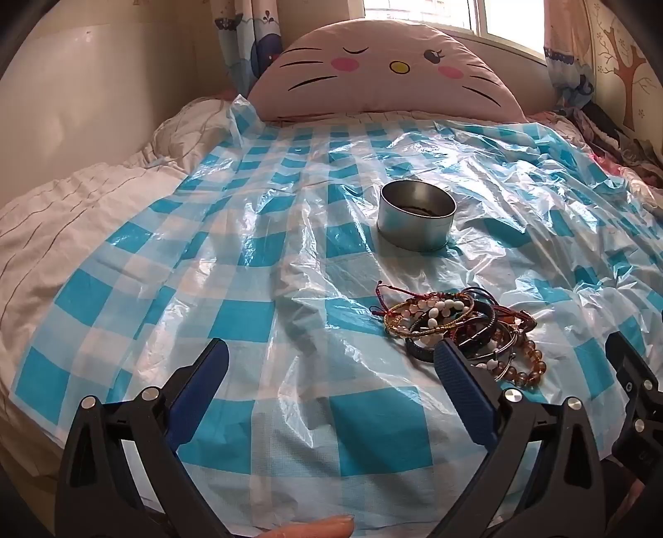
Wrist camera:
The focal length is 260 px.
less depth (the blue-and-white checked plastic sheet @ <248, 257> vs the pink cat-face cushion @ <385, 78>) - the blue-and-white checked plastic sheet
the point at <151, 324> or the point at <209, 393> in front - the point at <209, 393>
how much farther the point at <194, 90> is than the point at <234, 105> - 28.6 centimeters
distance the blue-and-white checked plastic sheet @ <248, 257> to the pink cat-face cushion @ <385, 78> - 85.5 centimeters
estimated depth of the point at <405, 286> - 25.4 centimeters
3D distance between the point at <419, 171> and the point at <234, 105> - 57.6 centimeters
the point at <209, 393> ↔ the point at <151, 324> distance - 17.3 centimeters
